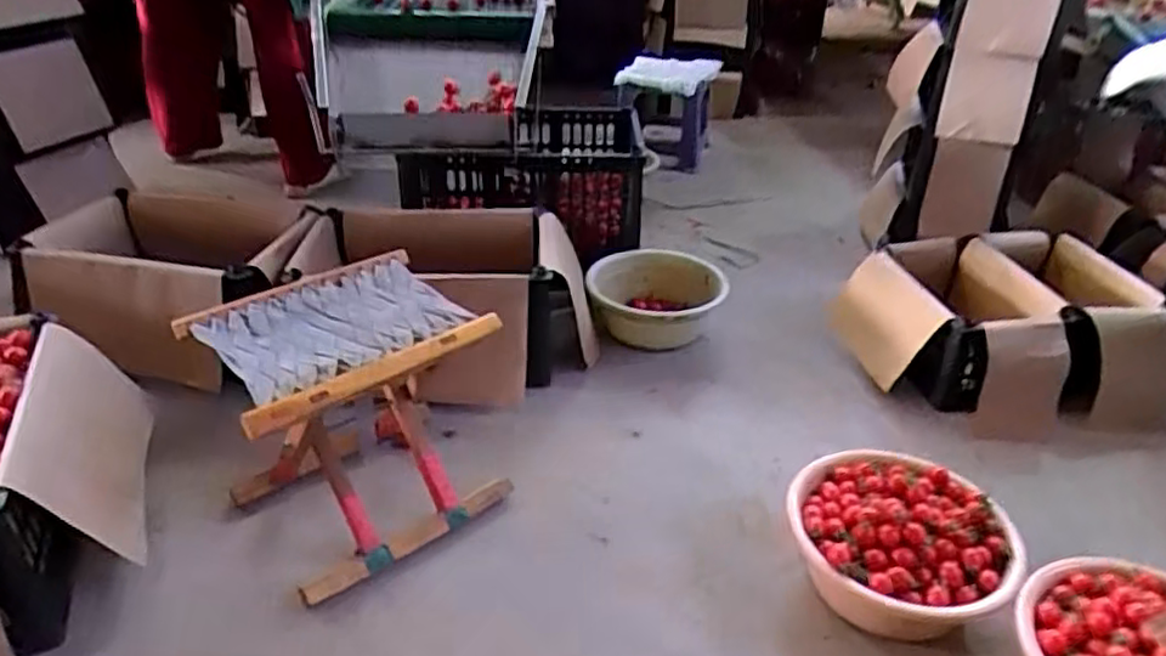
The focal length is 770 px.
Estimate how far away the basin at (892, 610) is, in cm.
93.5
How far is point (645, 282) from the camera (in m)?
1.425
